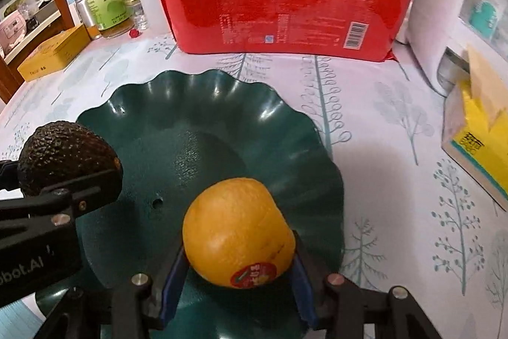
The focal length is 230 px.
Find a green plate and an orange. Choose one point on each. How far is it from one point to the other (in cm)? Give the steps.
Green plate: at (181, 134), depth: about 17.9 cm
Orange: at (236, 236), depth: about 8.5 cm
Gap across the image: about 7.3 cm
Depth gap = 17.9 - 8.5 = 9.4 cm
Total distance = sqrt(gap across the image^2 + depth gap^2) = sqrt(7.3^2 + 9.4^2) = 11.9 cm
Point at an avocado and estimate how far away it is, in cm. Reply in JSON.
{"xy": [61, 150], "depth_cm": 9.6}
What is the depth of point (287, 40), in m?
0.217
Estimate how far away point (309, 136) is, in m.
0.147
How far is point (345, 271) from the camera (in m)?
0.125
